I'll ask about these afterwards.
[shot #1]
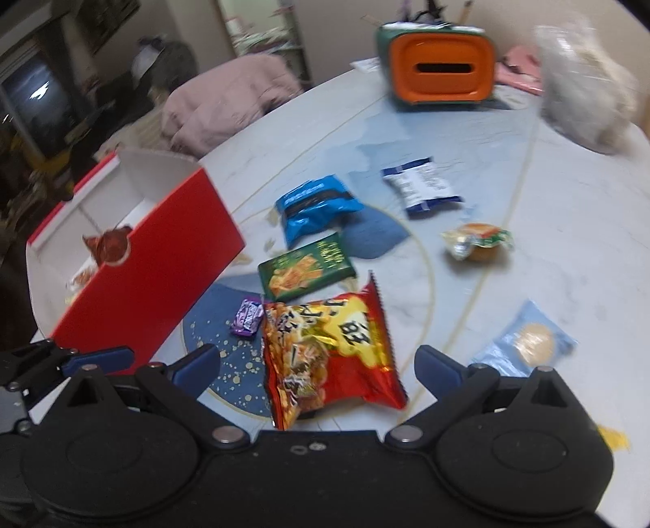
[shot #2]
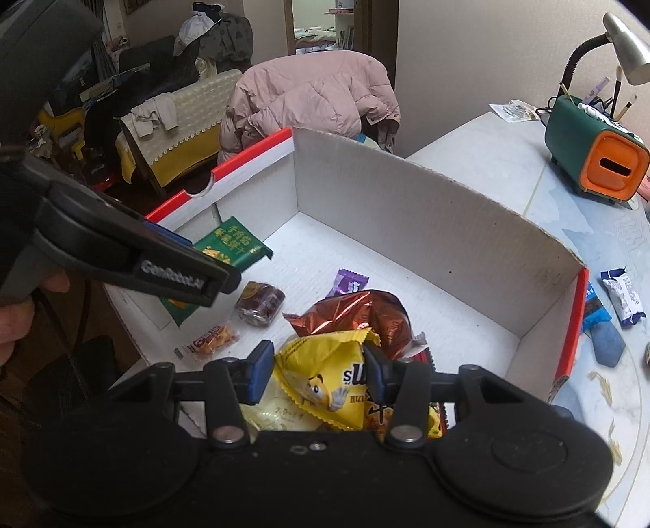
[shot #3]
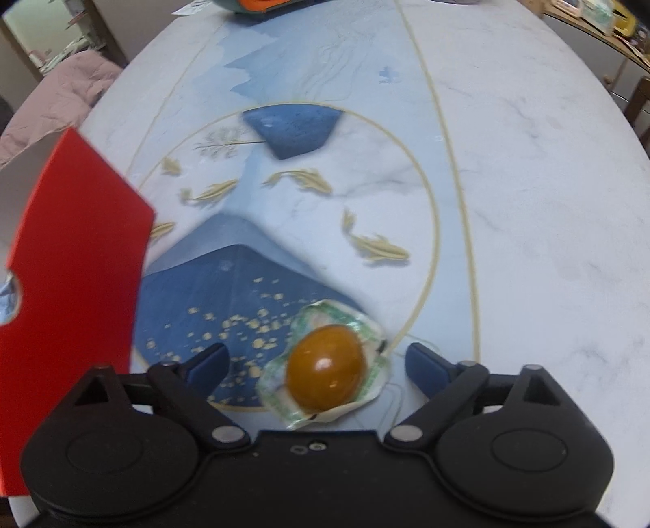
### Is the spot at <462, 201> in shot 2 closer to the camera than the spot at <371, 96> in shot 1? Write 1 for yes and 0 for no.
1

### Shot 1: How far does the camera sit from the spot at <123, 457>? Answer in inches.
1.6 inches

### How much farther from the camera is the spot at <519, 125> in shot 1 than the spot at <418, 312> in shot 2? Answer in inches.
4.7 inches

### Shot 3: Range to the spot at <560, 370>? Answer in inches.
5.3 inches

